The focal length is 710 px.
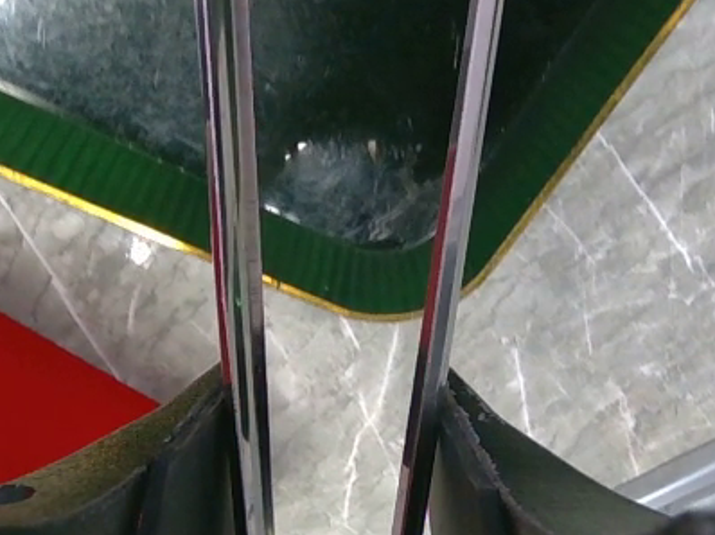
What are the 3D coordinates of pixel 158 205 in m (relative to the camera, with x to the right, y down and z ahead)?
(-0.050, -0.015, 0.178)

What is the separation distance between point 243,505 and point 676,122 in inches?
5.88

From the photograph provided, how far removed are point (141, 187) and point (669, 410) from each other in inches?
7.59

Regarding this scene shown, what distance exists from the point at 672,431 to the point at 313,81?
182 millimetres

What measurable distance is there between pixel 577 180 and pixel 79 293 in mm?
149

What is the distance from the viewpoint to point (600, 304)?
0.22 meters

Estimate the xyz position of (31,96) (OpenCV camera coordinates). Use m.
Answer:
(-0.080, -0.042, 0.174)

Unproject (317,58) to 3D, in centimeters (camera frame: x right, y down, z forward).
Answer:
(-1.0, -5.1, 17.3)

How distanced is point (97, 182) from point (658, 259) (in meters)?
0.16

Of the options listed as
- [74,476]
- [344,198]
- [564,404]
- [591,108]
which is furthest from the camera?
[564,404]

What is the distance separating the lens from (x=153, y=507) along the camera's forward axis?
0.08m

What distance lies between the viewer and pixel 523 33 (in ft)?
0.56

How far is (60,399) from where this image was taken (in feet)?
0.67

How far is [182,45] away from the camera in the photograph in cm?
16.9

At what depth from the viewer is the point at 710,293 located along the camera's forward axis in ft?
0.72

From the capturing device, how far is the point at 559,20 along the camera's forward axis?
0.556 ft

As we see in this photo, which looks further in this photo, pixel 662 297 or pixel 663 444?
pixel 663 444

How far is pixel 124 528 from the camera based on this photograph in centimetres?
7.0

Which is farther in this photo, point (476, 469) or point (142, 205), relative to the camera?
point (142, 205)

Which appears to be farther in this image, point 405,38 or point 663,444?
point 663,444

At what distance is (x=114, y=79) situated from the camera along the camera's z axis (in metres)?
0.17

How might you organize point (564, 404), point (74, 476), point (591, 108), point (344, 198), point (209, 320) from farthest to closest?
point (564, 404), point (209, 320), point (344, 198), point (591, 108), point (74, 476)
